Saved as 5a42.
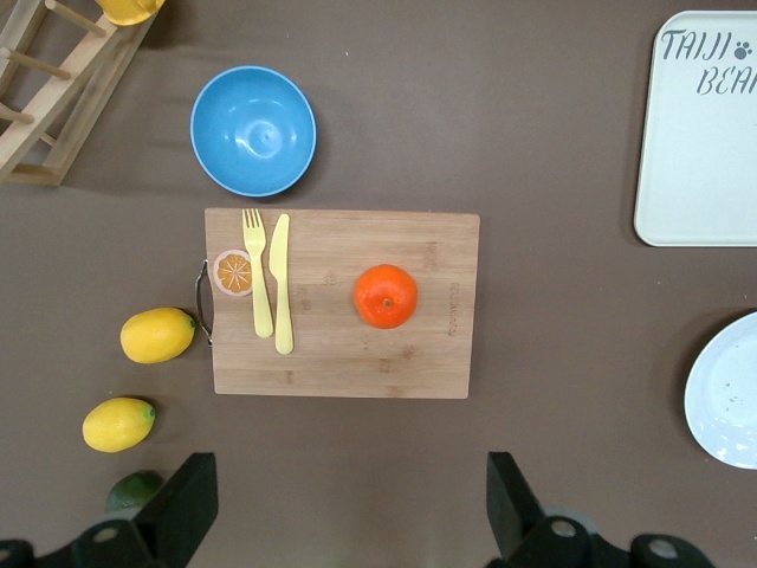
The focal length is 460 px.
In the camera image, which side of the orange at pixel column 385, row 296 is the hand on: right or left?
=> Left.
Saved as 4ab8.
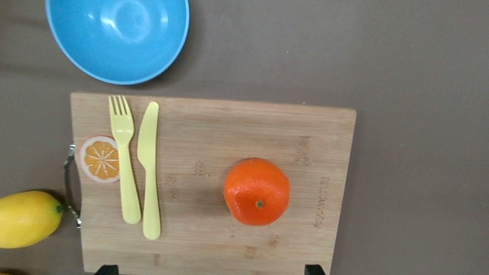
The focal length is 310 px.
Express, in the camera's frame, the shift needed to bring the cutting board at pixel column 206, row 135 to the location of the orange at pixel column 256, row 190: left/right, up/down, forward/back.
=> Right 56 mm, down 60 mm, back 40 mm.
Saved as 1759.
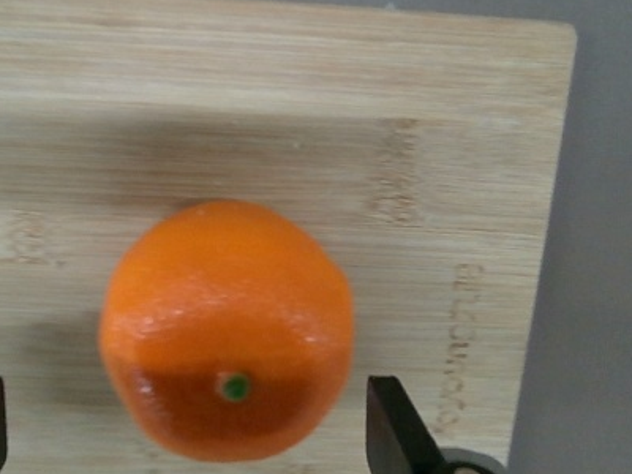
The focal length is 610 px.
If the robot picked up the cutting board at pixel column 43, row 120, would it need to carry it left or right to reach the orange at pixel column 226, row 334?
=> Right.
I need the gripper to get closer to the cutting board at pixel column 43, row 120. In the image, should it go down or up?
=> Up.
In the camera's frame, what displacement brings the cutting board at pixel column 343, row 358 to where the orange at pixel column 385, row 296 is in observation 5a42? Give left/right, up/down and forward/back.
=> Right 52 mm, up 80 mm, back 74 mm.
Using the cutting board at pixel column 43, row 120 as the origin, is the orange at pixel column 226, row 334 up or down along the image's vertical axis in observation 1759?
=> Down.
